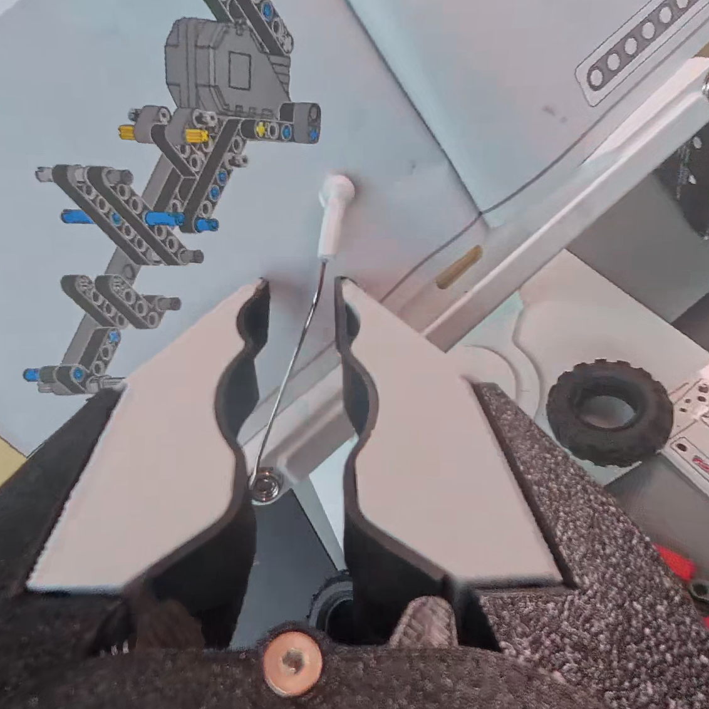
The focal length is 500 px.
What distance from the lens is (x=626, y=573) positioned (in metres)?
0.068

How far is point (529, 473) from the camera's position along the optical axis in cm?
8.1

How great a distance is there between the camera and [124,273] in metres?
0.134

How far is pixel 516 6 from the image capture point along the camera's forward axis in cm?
14.7

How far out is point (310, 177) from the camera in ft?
0.473

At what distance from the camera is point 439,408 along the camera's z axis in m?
0.092

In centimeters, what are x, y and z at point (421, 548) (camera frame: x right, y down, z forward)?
(0.9, 2.6, 6.9)

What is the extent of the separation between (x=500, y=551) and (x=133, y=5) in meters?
0.144

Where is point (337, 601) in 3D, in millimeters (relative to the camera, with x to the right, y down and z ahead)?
(-10, 128, 265)

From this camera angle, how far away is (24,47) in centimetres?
11.4

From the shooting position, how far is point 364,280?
157 mm

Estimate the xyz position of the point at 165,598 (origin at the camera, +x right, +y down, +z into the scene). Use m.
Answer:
(-0.024, 0.031, 0.063)

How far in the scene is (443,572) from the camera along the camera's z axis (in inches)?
2.64
